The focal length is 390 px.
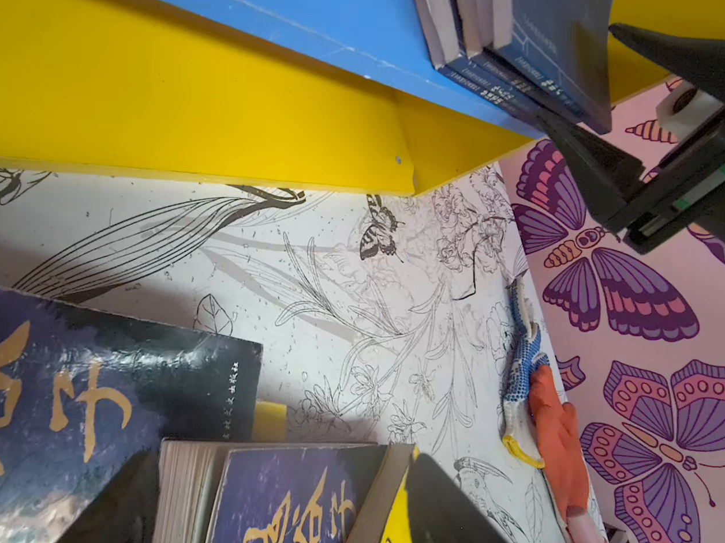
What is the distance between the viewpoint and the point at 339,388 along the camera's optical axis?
0.314m

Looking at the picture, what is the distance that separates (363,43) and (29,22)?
0.630 ft

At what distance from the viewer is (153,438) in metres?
0.160

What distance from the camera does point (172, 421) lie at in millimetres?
168

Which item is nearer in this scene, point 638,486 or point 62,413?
point 62,413

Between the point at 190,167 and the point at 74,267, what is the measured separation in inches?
3.79

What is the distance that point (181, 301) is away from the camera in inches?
9.04

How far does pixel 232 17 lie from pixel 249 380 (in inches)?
6.28

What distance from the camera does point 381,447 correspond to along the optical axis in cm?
29.7

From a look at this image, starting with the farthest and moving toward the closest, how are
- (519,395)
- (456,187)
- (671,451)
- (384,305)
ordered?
(671,451) > (456,187) > (519,395) > (384,305)

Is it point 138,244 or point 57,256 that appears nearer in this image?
point 57,256

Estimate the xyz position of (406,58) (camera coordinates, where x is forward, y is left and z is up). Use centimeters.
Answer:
(21.4, -2.2, 10.8)

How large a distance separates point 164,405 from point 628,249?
0.679 metres

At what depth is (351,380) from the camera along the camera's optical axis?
0.326 meters

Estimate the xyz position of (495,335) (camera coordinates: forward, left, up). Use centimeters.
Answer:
(53.4, -15.8, -7.4)

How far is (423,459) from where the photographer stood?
0.094 m

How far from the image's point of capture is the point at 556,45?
254 millimetres

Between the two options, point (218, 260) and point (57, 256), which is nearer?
point (57, 256)

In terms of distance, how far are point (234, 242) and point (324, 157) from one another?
0.126 metres

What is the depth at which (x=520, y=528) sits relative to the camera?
0.460 m

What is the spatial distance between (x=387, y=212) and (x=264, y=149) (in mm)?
164

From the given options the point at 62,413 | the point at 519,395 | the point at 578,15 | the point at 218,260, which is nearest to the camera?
the point at 62,413

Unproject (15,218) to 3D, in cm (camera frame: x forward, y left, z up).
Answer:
(17.0, 18.1, 2.6)
